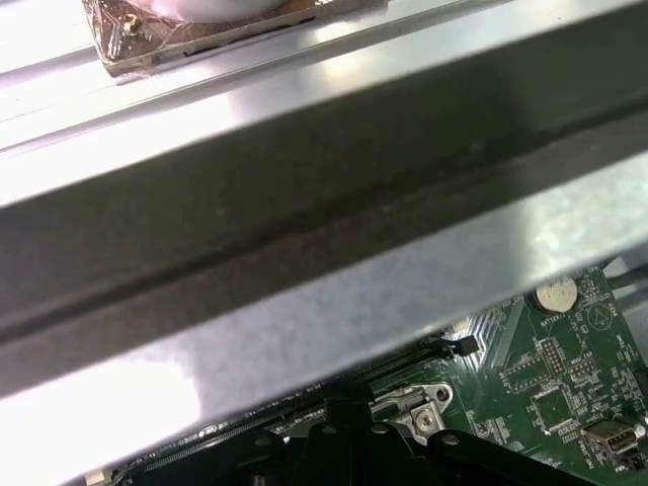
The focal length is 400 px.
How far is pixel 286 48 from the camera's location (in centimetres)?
21.8

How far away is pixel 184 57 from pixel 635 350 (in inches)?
10.59

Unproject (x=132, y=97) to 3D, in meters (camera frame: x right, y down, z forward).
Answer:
(-0.101, -0.079, 0.208)

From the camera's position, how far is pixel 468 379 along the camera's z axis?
179 mm

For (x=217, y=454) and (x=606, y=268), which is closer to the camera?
(x=217, y=454)

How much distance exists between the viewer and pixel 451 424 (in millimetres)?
175

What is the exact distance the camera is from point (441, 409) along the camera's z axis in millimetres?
175

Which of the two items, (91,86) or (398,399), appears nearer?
(398,399)

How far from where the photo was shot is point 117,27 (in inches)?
7.96

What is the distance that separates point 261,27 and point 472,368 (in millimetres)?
202

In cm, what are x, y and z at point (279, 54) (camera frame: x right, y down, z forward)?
(-2.4, -10.6, 21.8)

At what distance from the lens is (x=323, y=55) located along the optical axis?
220mm

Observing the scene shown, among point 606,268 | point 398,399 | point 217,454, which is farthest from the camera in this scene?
point 606,268

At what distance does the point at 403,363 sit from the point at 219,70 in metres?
0.18

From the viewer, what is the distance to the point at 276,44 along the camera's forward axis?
0.22 m

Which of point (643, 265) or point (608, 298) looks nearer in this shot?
point (608, 298)

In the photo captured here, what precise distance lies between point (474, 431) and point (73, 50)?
0.28 metres

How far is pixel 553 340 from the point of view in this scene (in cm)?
18.5

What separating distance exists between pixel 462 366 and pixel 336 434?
9.7cm

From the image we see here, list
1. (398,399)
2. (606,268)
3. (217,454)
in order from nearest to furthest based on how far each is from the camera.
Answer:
1. (217,454)
2. (398,399)
3. (606,268)

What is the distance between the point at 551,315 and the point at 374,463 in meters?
0.13

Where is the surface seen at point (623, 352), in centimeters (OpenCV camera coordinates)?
(14.1, 5.0, 18.7)

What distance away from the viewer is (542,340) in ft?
0.60
